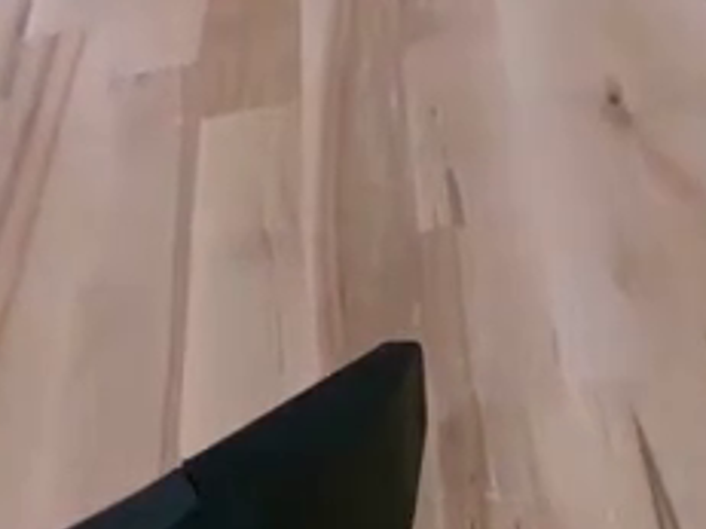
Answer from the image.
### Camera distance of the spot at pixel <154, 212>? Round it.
The z-distance from the camera to the spot at pixel <154, 212> is 17 inches.

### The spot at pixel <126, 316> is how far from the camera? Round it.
The camera sees the spot at pixel <126, 316> at a depth of 16 inches.

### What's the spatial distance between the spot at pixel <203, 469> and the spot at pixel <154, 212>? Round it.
The spot at pixel <203, 469> and the spot at pixel <154, 212> sit about 14 inches from each other.

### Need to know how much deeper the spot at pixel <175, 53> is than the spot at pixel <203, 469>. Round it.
Compared with the spot at pixel <203, 469>, the spot at pixel <175, 53> is farther from the lens by 15 inches.

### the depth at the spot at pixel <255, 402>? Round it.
The spot at pixel <255, 402> lies at roughly 14 inches from the camera.

